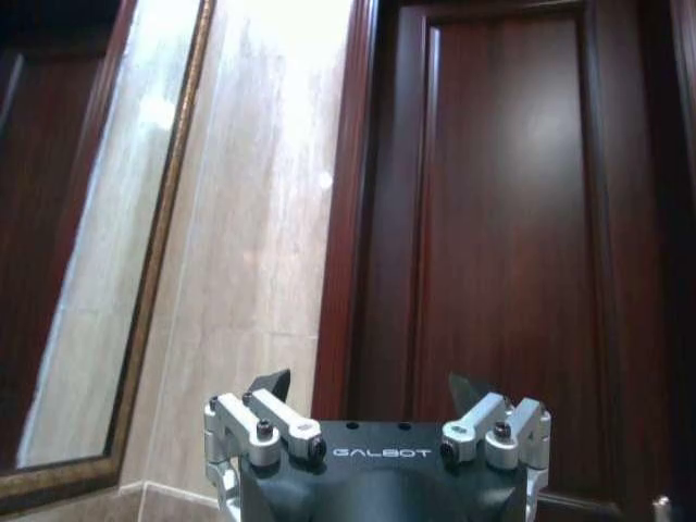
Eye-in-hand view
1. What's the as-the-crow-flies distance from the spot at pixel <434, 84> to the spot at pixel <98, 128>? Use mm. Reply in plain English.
The segment joining the spot at pixel <434, 84> and the spot at pixel <98, 128> has a length of 1018 millimeters.
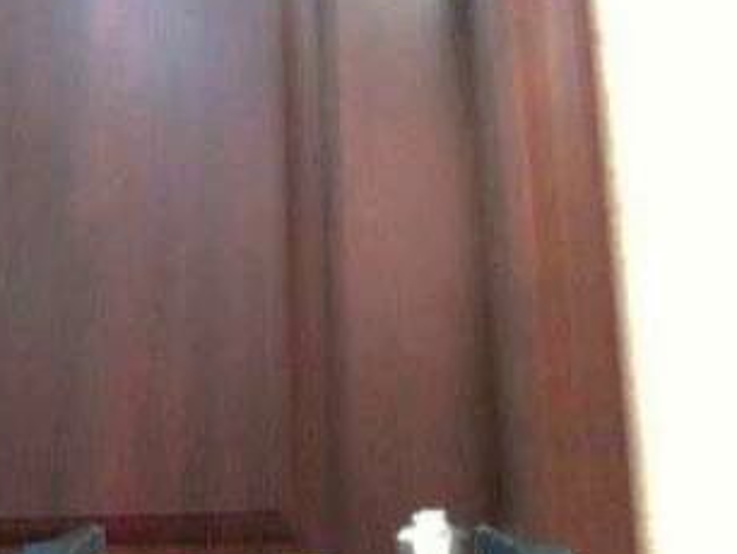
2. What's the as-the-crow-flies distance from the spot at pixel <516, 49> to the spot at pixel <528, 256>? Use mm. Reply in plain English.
The segment joining the spot at pixel <516, 49> and the spot at pixel <528, 256> has a length of 106 millimeters.
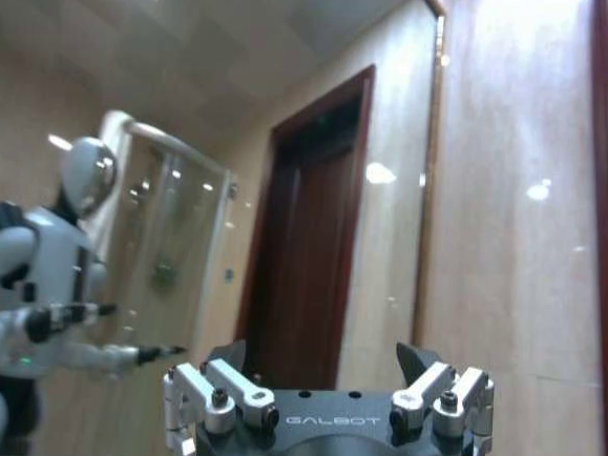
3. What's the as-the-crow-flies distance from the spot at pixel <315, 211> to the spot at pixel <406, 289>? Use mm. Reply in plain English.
The segment joining the spot at pixel <315, 211> and the spot at pixel <406, 289> has a length of 687 millimeters.
